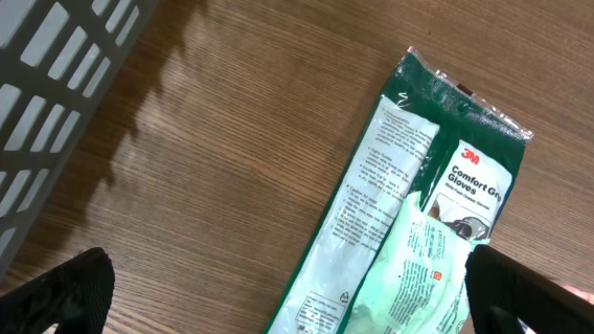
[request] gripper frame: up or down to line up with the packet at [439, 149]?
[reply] down
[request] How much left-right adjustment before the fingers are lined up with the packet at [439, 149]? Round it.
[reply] 12cm to the right
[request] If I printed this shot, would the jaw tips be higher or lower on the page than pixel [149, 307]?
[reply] higher
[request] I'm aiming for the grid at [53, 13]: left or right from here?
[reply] left
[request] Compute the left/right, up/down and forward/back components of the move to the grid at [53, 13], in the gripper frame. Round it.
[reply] 9cm to the left, then 6cm up, then 7cm forward
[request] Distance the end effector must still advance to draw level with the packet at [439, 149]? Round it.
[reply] 17cm
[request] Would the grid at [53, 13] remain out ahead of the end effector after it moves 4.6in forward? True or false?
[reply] false
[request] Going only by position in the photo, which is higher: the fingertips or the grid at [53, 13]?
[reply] the grid at [53, 13]
